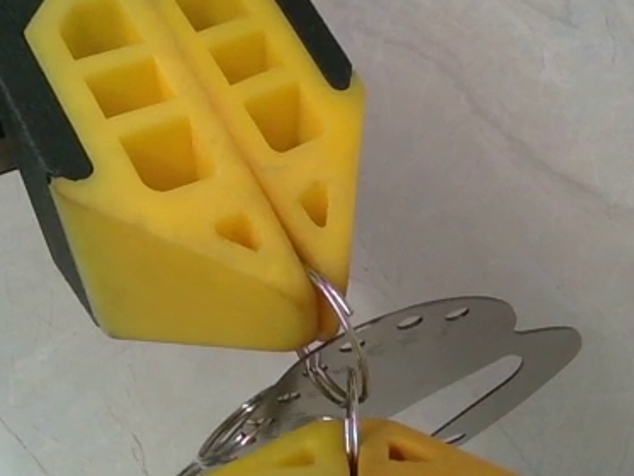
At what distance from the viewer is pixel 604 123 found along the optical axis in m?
0.439

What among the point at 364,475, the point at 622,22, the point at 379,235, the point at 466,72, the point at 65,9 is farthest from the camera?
the point at 622,22

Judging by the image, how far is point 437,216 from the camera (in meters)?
0.396

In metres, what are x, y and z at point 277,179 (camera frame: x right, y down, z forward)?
(-0.005, -0.008, 0.095)

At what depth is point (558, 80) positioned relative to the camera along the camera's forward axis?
0.458m

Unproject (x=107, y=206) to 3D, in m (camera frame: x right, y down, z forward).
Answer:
(-0.027, -0.004, 0.088)

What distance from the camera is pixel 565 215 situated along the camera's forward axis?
15.77 inches

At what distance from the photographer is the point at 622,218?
401 mm

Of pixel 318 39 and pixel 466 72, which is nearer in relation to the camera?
pixel 318 39

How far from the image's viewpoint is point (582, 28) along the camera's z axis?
1.597ft

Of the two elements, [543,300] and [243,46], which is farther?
[543,300]

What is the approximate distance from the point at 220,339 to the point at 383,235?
0.959ft

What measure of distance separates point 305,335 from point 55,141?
0.141 feet

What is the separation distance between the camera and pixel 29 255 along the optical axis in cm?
37.2

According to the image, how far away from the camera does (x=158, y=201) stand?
0.294 ft

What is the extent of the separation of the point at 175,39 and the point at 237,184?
0.026m

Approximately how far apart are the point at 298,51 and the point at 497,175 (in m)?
0.330

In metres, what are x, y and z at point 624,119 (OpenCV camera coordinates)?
(0.209, -0.080, 0.442)

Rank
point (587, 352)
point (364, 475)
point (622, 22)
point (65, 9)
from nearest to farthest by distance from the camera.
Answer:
1. point (364, 475)
2. point (65, 9)
3. point (587, 352)
4. point (622, 22)

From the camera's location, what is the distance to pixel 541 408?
339 mm

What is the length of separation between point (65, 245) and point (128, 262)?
13 mm

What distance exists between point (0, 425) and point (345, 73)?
0.292 metres

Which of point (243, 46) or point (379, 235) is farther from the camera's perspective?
point (379, 235)
